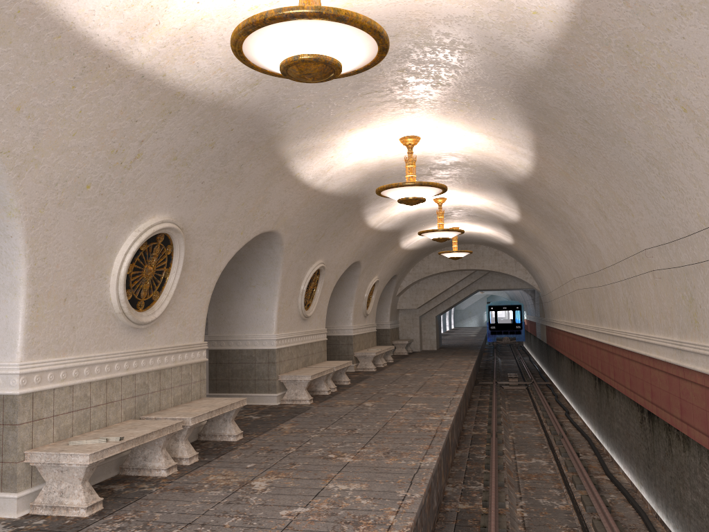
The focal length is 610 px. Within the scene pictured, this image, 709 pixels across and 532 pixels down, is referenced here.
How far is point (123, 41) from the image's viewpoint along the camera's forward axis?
4.42 meters

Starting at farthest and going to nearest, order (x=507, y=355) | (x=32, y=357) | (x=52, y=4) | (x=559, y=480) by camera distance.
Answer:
(x=507, y=355) > (x=559, y=480) > (x=32, y=357) > (x=52, y=4)

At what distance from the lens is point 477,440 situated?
40.4 ft

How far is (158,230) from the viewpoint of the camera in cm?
642

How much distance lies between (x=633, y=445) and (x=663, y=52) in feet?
22.7

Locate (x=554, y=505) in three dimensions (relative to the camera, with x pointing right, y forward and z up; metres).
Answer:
(2.77, 8.49, -3.31)

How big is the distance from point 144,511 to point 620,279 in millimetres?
6580

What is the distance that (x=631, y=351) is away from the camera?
8.39 meters

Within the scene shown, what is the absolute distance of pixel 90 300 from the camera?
5.83 meters

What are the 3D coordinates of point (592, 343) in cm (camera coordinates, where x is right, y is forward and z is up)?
(457, 1180, -148)

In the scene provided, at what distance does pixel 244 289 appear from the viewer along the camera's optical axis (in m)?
10.9

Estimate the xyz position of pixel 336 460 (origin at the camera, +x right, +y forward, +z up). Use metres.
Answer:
(-0.19, 6.55, -2.08)

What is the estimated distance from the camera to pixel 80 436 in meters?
5.61

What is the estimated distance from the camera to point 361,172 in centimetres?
989

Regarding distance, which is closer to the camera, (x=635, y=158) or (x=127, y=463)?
(x=635, y=158)

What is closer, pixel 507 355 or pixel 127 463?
pixel 127 463

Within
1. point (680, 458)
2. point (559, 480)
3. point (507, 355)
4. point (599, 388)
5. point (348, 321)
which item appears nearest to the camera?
point (680, 458)

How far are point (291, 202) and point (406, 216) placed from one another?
5860mm

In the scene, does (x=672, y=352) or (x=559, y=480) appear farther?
(x=559, y=480)

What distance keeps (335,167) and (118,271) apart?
398 centimetres

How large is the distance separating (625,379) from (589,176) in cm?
350

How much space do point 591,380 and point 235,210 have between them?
8.65 m

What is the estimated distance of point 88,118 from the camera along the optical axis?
4.79 metres
